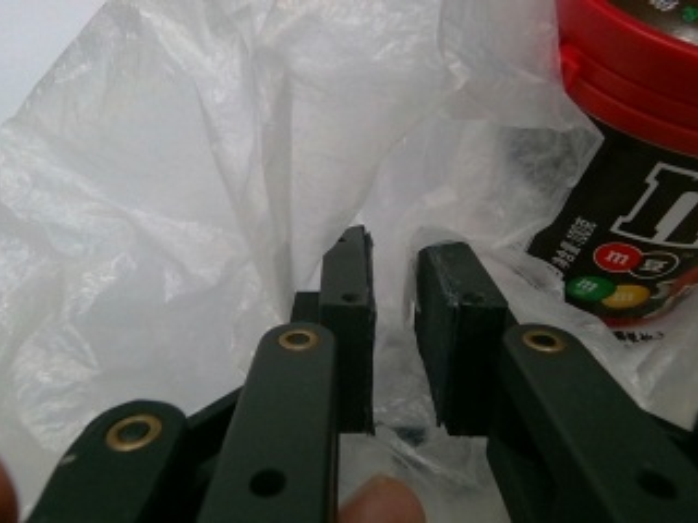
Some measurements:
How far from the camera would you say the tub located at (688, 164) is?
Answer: About 81 mm.
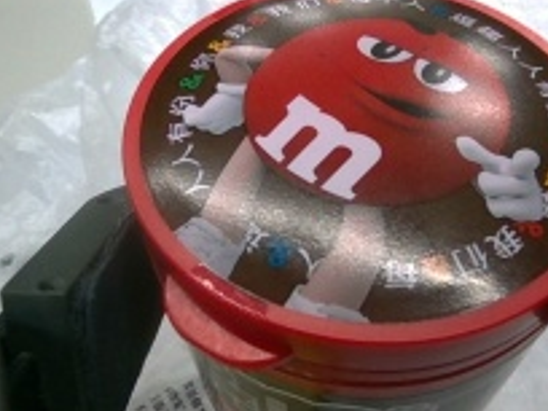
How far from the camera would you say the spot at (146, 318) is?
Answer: About 89 mm.
